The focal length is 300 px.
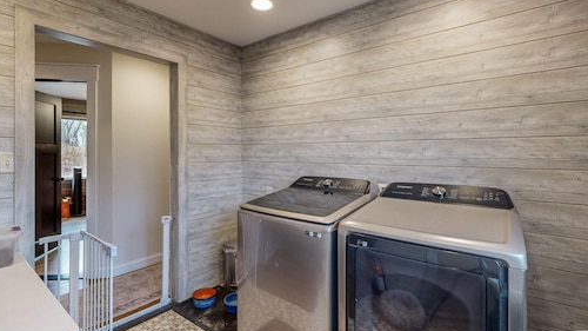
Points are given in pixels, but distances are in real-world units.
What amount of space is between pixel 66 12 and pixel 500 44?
258 centimetres

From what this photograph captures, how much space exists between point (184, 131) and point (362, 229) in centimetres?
175

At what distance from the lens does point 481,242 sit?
1.15 meters

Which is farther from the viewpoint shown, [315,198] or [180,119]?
[180,119]

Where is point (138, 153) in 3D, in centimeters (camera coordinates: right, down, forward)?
(-174, -14, 326)

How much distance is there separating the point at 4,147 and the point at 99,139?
1521mm

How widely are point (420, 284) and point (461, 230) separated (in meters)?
0.28

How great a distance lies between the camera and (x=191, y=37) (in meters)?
2.51

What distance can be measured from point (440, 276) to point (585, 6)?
57.6 inches

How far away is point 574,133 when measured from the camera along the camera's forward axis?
1.47m

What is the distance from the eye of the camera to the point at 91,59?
9.81ft

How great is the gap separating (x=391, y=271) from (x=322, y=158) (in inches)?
46.9

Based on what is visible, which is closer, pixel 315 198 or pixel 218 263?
pixel 315 198

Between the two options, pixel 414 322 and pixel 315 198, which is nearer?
pixel 414 322

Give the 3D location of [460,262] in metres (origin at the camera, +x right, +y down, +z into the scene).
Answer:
(0.63, 0.37, 1.17)

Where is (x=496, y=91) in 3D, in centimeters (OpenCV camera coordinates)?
(112, -41, 165)

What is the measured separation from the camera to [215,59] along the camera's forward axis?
2733 mm

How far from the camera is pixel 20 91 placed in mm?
1637

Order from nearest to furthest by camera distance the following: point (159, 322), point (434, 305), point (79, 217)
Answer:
1. point (434, 305)
2. point (159, 322)
3. point (79, 217)

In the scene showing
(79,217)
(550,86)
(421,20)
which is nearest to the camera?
(550,86)

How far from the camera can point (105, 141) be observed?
3.04 m

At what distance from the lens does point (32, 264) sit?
1705 millimetres

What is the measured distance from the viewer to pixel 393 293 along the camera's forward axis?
1.36 meters
